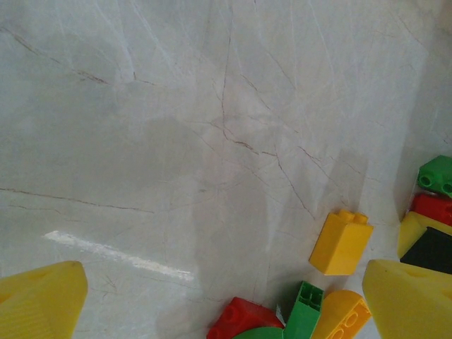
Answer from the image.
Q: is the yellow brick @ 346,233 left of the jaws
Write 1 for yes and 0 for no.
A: 0
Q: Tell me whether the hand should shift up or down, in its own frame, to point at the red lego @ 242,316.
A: Down.
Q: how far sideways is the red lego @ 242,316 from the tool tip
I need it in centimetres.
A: 1.1 cm right.
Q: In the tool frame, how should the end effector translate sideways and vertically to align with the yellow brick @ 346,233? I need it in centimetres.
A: 7.9 cm right; 4.1 cm down.
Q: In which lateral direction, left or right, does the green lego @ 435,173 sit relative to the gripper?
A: Right.
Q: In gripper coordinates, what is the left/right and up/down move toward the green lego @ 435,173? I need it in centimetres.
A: 16.3 cm right; 2.2 cm down.
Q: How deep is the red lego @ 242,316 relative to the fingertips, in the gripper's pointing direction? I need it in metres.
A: 0.038 m.
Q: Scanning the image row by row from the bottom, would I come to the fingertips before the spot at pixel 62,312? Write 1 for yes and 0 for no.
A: 0.
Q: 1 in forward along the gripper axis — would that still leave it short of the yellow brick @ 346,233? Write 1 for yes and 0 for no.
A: 1
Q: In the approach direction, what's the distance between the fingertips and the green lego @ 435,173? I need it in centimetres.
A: 12.0 cm.
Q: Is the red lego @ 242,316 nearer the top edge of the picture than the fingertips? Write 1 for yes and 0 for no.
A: 0.
